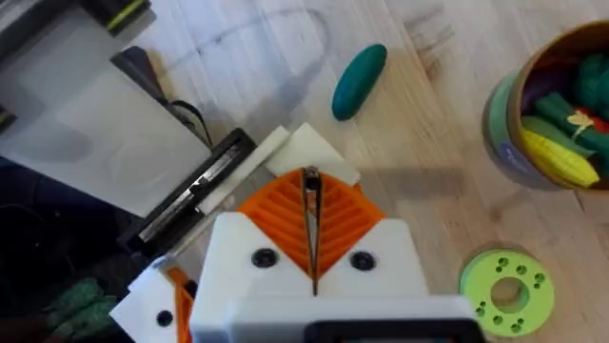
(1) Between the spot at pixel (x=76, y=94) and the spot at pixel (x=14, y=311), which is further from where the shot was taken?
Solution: The spot at pixel (x=14, y=311) is further.
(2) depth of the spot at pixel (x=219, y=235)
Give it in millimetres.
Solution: 152 mm from the camera.
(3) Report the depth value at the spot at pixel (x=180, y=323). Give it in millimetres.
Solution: Somewhere near 217 mm.
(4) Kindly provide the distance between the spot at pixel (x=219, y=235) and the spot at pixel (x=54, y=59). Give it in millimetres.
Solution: The distance is about 96 mm.
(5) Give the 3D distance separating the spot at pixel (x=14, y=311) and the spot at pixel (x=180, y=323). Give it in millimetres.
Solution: It's about 1626 mm.
